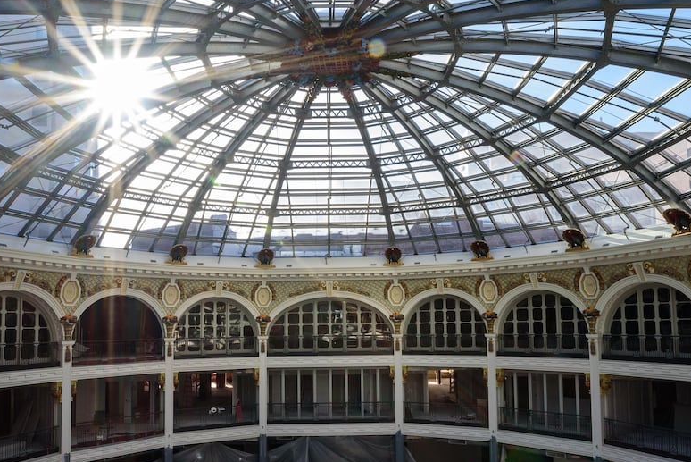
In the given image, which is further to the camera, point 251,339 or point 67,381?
point 251,339

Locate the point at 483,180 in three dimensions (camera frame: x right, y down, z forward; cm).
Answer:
(551, -196, 2442)

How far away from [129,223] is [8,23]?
41.1 ft

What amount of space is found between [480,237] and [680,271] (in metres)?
8.22

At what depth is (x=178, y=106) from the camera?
63.2ft

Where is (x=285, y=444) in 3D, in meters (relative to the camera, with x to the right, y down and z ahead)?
(-2.93, 10.29, 27.85)

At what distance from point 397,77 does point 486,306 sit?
12986 mm

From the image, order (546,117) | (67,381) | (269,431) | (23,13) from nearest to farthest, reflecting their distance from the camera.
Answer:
(23,13), (546,117), (67,381), (269,431)

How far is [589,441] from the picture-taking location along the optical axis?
23832mm

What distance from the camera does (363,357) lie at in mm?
28637

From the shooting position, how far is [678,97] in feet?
55.0

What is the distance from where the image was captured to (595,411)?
2361 cm

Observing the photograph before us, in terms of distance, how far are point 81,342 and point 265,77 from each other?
48.6ft

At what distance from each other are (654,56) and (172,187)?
1711cm

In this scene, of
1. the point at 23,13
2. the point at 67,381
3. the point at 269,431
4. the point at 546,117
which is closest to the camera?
the point at 23,13

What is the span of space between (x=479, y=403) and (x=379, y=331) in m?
6.03

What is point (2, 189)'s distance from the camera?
61.7 ft

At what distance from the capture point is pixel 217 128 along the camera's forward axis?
21.2 m

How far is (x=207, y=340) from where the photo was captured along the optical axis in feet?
93.5

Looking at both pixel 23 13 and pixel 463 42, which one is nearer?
pixel 23 13

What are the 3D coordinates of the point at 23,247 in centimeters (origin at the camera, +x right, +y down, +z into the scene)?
(-1198, 65, 2186)

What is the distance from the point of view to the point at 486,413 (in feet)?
92.1

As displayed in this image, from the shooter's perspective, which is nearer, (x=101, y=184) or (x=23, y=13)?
(x=23, y=13)
